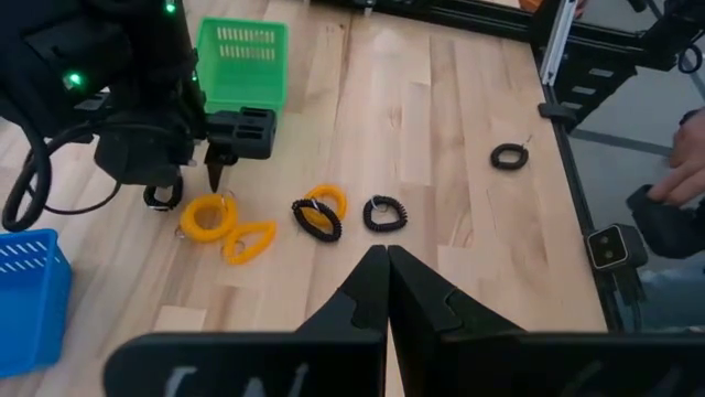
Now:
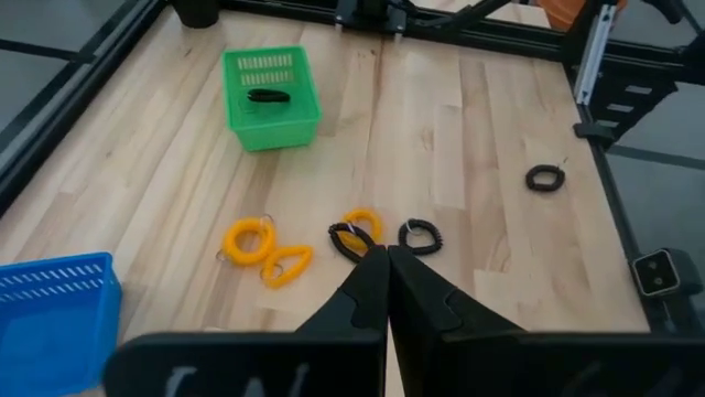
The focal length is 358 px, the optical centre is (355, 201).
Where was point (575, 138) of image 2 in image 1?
[539, 118]
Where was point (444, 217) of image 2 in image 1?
[410, 194]
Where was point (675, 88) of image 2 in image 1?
[635, 72]
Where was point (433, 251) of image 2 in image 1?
[398, 228]
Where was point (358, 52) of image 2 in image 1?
[327, 25]
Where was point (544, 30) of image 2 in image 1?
[513, 10]
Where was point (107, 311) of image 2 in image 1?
[53, 290]
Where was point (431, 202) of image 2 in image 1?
[397, 179]
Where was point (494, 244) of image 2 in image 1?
[457, 220]
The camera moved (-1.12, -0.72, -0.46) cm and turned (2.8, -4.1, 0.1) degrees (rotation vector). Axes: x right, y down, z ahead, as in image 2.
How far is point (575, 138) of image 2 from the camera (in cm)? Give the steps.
Match in image 1: (539, 118)
Lens distortion: small
Without the rotation = (539, 118) rotated by (-2.8, 4.1, -0.1) degrees = (570, 133)
Shift in x = 570 − 575 = -5 px, too small to triangulate
Depth ≈ 54.8 cm
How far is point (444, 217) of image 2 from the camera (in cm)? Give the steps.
Match in image 1: (410, 194)
Lens distortion: small
Without the rotation = (410, 194) rotated by (-2.8, 4.1, -0.1) degrees = (437, 211)
Shift in x = 437 − 444 = -7 px, too small to triangulate
Depth ≈ 44.4 cm
